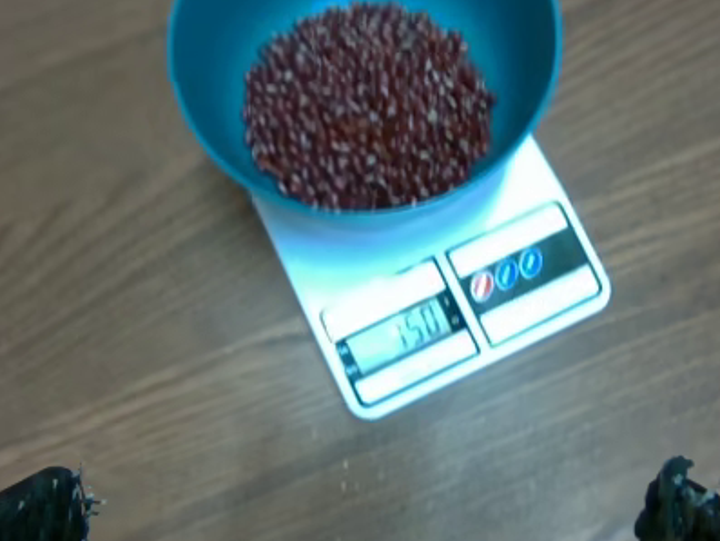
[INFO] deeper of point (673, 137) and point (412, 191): point (673, 137)
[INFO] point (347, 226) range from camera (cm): 28.5
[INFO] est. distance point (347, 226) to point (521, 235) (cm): 9.5
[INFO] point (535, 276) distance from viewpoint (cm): 30.9
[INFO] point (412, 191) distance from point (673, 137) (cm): 17.4
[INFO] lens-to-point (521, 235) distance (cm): 31.2
